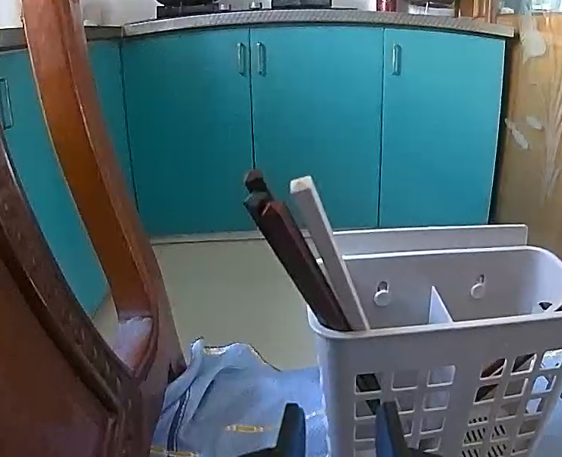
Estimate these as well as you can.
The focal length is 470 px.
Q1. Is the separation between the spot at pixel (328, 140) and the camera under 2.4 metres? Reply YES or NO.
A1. YES

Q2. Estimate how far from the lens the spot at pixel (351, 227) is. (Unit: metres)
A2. 1.649 metres

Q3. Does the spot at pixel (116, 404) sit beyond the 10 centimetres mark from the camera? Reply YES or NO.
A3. YES

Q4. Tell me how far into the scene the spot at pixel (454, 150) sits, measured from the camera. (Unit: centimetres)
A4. 152.3 centimetres

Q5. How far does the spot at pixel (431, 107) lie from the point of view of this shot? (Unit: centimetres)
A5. 146.7 centimetres

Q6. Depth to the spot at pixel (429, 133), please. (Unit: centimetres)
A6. 150.3 centimetres

